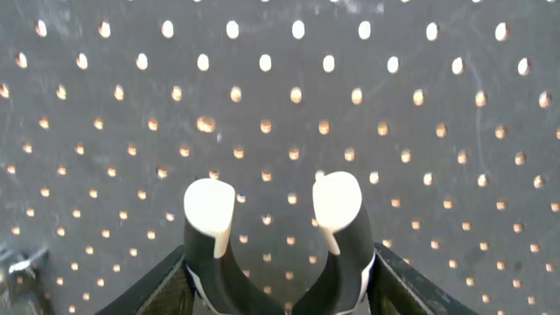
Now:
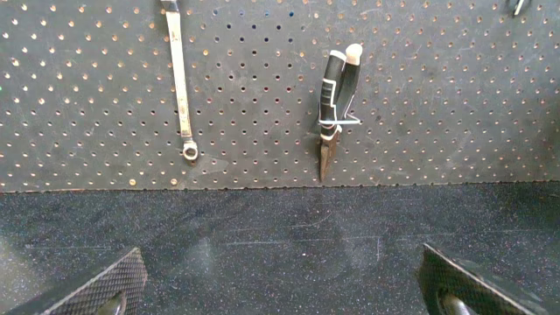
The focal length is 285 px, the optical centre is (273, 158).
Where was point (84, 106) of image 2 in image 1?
out of view
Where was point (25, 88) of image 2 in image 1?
out of view
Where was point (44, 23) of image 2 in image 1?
out of view
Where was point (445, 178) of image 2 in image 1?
out of view
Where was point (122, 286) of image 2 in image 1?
on the gripper
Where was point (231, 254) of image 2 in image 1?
out of view
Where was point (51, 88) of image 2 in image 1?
out of view
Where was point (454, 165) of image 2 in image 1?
out of view
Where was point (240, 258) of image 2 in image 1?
out of view
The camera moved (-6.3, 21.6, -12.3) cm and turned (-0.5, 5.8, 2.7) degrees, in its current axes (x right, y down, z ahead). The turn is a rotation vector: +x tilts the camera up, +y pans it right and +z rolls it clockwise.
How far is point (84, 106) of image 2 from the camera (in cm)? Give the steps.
Match in image 1: out of view, so can't triangulate
Estimated depth ≈ 31.9 cm
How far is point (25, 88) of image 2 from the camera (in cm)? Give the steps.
Match in image 1: out of view, so can't triangulate
Estimated depth ≈ 30.6 cm
